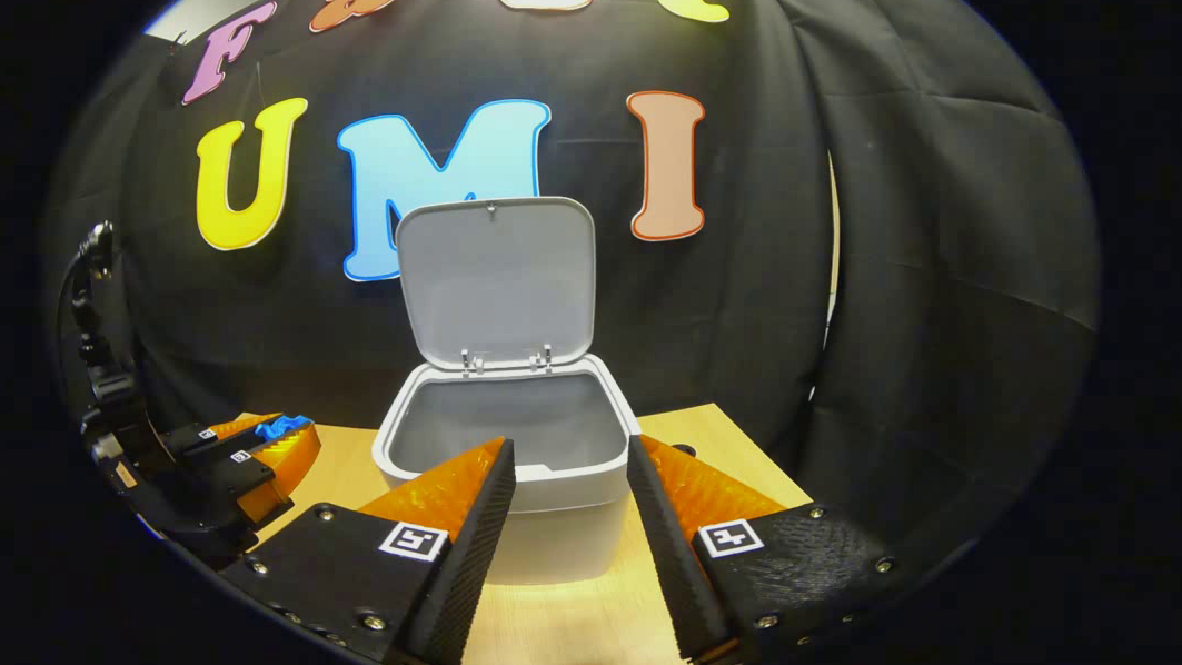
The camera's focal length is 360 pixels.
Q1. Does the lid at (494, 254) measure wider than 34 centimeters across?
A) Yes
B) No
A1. B

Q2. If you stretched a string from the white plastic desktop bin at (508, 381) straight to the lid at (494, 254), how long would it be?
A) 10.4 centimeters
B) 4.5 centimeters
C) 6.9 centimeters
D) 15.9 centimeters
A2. D

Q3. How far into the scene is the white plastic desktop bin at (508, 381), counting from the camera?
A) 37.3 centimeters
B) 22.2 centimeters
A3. A

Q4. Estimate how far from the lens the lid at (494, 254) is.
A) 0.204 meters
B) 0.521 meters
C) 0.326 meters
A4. C

